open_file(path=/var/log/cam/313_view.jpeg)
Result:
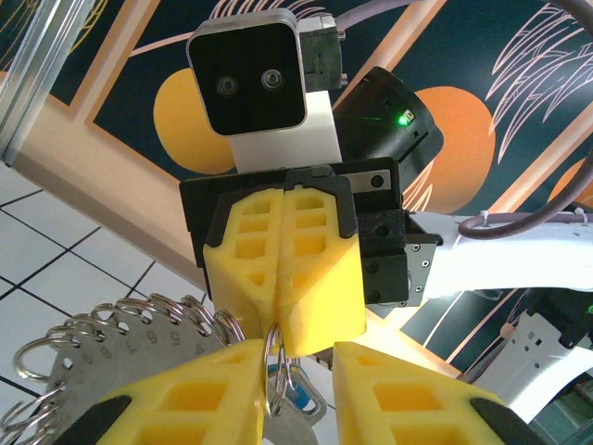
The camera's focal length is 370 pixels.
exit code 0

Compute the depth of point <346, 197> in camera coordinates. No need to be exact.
13 cm.
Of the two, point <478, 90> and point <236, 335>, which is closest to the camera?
Point <236, 335>.
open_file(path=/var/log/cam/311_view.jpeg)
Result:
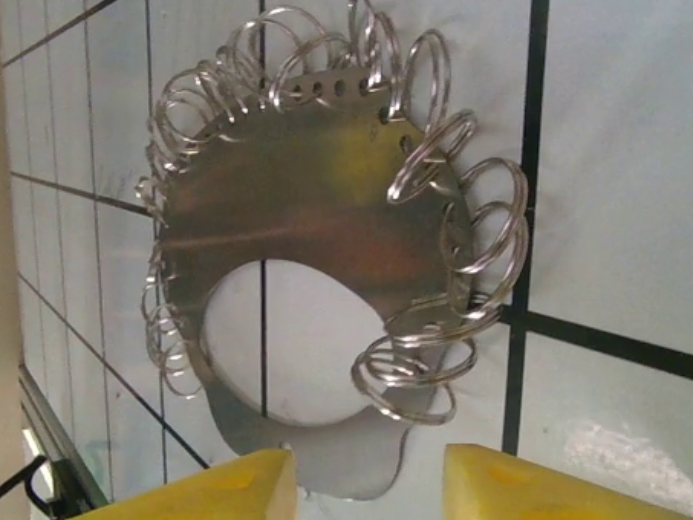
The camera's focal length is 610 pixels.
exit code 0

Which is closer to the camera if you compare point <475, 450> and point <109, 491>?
Point <475, 450>.
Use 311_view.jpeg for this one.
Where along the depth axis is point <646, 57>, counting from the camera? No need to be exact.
9 cm.
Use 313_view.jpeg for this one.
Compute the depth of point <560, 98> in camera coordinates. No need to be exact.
62 cm.
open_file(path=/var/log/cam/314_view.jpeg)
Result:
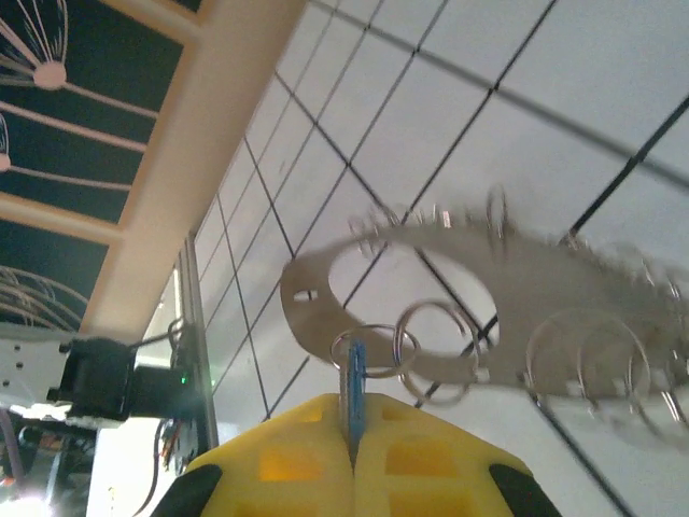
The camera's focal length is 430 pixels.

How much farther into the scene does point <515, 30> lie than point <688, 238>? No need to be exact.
9 cm.
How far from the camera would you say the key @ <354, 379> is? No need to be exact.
8 cm.
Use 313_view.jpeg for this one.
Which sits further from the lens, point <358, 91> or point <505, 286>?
Point <505, 286>.
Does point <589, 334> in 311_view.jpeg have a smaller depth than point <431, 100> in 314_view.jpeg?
Yes.
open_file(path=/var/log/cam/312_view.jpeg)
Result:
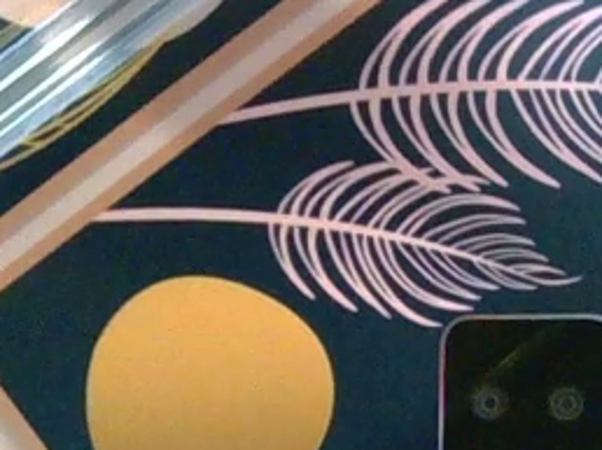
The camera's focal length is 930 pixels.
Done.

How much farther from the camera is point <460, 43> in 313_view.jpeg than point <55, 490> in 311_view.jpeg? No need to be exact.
8 cm.
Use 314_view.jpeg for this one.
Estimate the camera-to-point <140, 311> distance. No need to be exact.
82 cm.
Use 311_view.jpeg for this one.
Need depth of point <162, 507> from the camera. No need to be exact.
7 cm.
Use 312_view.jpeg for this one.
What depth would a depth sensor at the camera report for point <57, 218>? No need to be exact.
69 cm.
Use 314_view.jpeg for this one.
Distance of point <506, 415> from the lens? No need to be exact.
19 cm.
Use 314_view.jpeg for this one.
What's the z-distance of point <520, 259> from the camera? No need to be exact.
20 cm.
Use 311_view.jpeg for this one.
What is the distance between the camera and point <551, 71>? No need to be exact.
10 cm.
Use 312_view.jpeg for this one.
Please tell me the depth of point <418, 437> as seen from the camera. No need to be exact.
64 cm.
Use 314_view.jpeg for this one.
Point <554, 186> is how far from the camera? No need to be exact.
20 cm.
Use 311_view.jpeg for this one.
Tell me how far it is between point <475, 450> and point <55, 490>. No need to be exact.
52 cm.
